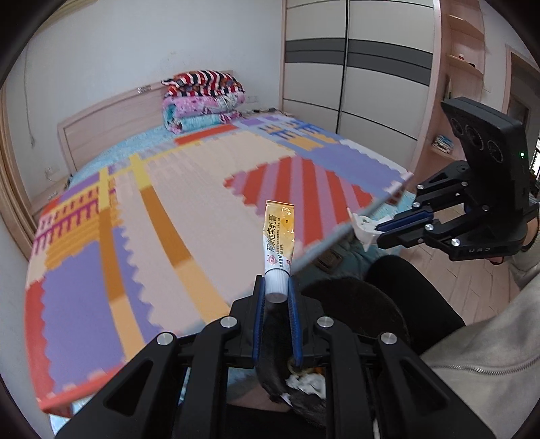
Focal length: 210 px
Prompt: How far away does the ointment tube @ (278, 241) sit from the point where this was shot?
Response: approx. 14.8cm

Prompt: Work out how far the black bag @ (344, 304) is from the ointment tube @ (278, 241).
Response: approx. 26.3cm

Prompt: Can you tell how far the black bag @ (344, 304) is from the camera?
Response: approx. 34.5cm

